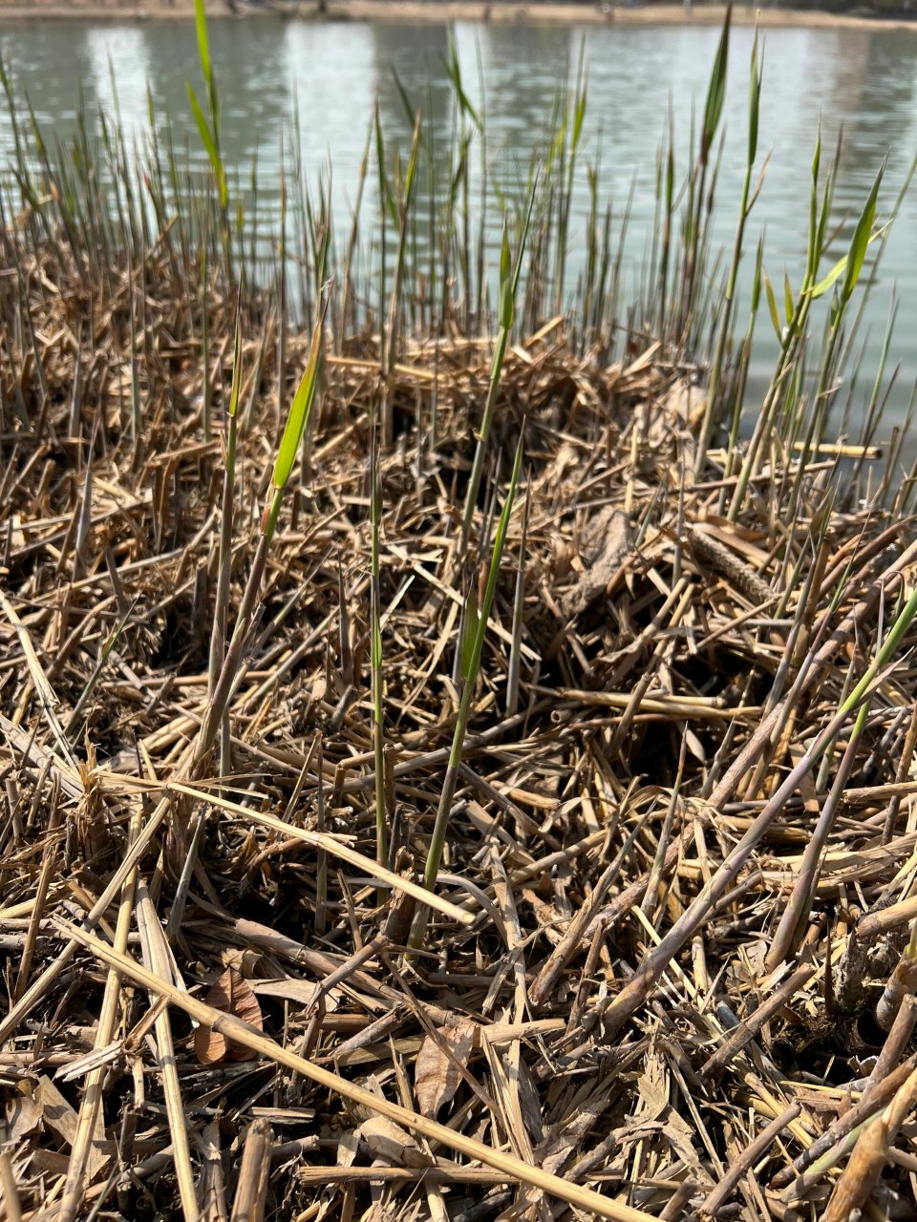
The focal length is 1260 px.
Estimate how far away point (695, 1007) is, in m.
0.666
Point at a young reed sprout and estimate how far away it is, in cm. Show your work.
Pixel: (466, 690)
Endpoints: (415, 943), (521, 437)
Apparent size = sqrt((521 - 415)**2 + (943 - 437)**2) = 517 px
Real size ~ 25.4 cm
Distance = focal length * real size / apparent size = 1260 * 25.4 / 517 = 61.9 cm
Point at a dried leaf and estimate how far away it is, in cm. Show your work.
Pixel: (441, 1065)
Endpoints: (422, 1113), (462, 1020)
Apparent size = sqrt((462 - 422)**2 + (1113 - 1020)**2) = 101 px
Real size ~ 5.2 cm
Distance = focal length * real size / apparent size = 1260 * 5.2 / 101 = 64.9 cm
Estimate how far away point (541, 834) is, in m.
0.782
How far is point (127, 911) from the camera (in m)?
0.667
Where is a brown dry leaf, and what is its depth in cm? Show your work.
Pixel: (68, 1121)
Endpoints: (37, 1085), (104, 1165)
Apparent size = sqrt((104 - 37)**2 + (1165 - 1085)**2) = 104 px
Real size ~ 5.1 cm
Distance = focal length * real size / apparent size = 1260 * 5.1 / 104 = 61.8 cm
